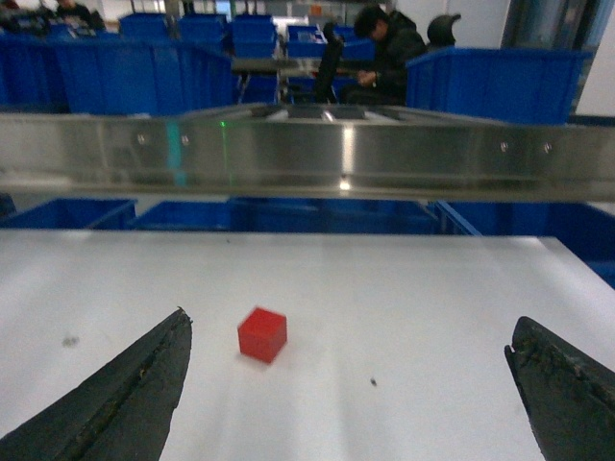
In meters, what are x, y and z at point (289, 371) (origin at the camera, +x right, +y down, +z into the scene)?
(-0.025, 0.123, 0.359)

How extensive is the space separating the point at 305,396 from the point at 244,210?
1.882 feet

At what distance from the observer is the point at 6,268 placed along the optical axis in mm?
502

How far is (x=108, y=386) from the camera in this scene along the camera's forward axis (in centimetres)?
7.0

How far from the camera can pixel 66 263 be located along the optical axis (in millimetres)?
516

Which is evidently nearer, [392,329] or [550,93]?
[392,329]

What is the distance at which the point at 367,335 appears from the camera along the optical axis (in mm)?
404

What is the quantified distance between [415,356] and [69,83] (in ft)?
3.317

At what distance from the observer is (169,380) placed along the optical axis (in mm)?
86

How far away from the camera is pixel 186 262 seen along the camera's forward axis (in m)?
0.521

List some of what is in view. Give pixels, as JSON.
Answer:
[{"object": "seated person", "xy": [384, 53]}]

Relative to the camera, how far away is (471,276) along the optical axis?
511 mm

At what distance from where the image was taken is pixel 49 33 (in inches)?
39.26

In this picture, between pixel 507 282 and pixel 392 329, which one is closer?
pixel 392 329

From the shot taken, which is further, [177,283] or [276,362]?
[177,283]

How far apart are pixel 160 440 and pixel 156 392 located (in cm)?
1.5

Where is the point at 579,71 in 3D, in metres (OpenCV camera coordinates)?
(0.600, -0.385, 0.873)

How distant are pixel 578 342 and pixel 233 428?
0.359 metres
